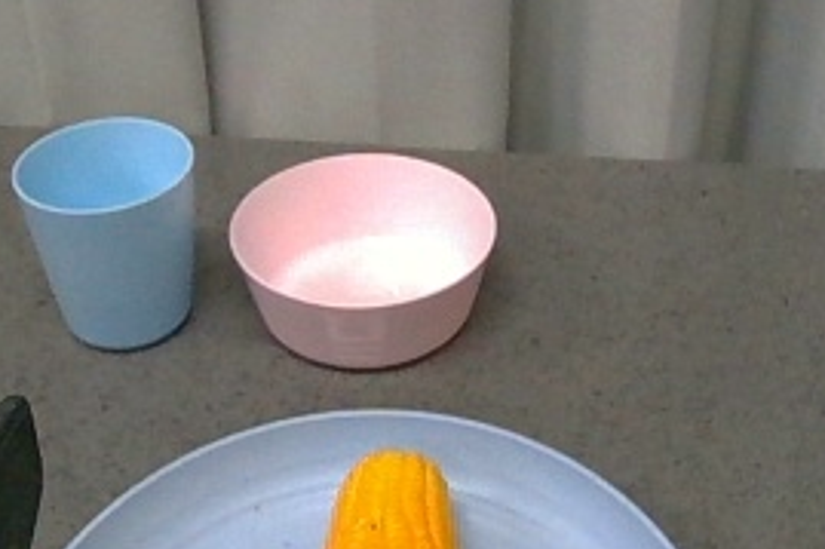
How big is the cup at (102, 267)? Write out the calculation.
True span ≈ 10.5 cm
Edges: (102, 121), (102, 348)
Span in the image = 348 - 121 = 227 px
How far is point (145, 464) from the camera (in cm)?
49.1
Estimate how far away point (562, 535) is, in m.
0.437
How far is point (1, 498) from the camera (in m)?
0.091
